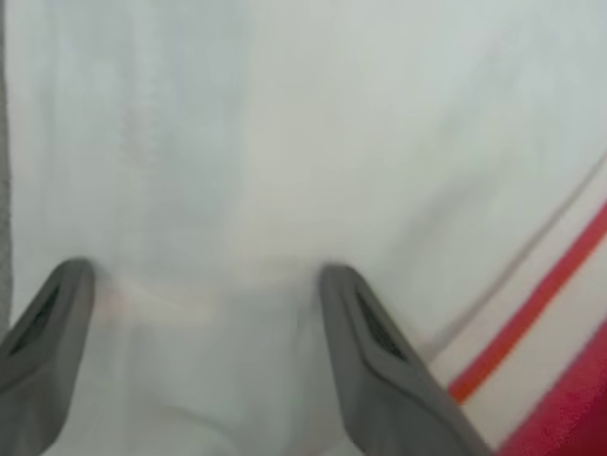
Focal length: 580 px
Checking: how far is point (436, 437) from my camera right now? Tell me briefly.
The camera sees point (436, 437) at a depth of 7.7 centimetres.
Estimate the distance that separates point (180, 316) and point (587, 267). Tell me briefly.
Taking depth into account, point (180, 316) and point (587, 267) are 7.1 centimetres apart.
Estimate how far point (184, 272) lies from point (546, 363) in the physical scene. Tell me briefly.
From point (546, 363) to point (184, 272) it is 6.6 centimetres.
